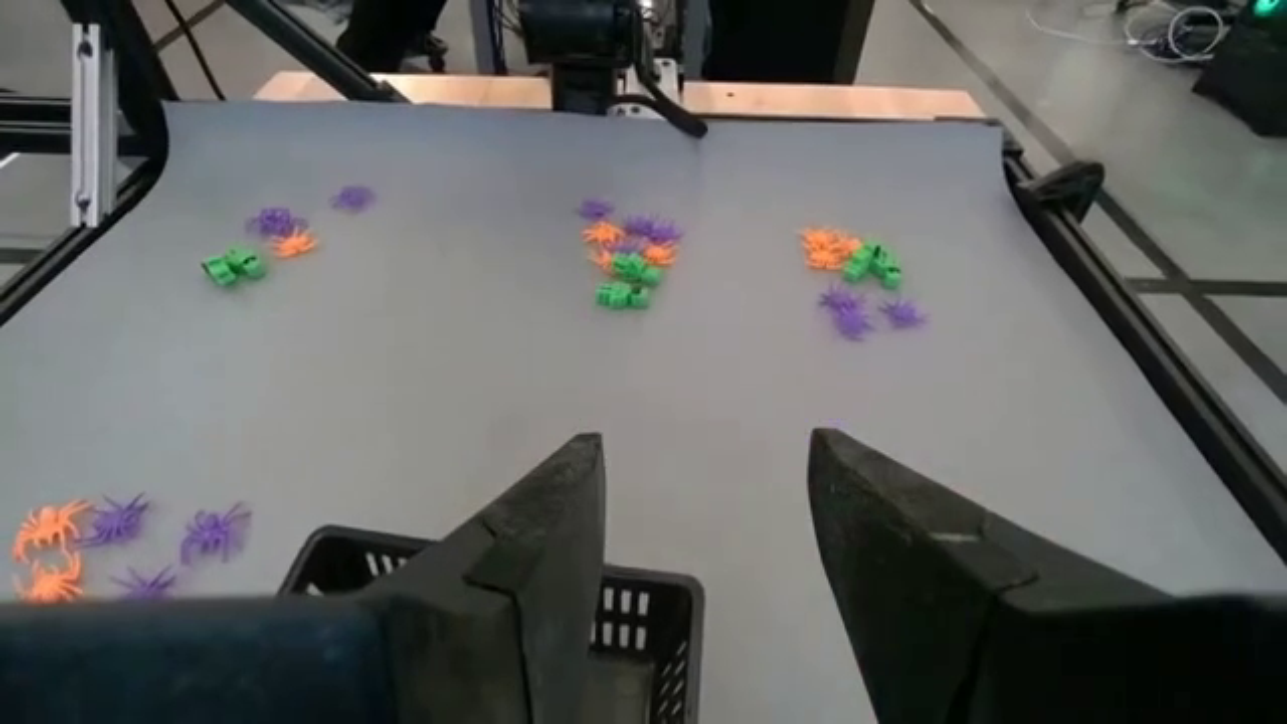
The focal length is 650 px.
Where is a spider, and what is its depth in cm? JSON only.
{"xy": [47, 525], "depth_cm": 30.7}
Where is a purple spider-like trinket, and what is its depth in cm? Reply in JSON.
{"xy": [216, 531], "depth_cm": 31.0}
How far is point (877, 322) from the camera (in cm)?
42.5
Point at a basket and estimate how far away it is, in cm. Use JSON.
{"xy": [646, 632], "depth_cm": 26.0}
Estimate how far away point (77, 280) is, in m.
0.440
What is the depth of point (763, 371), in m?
0.393
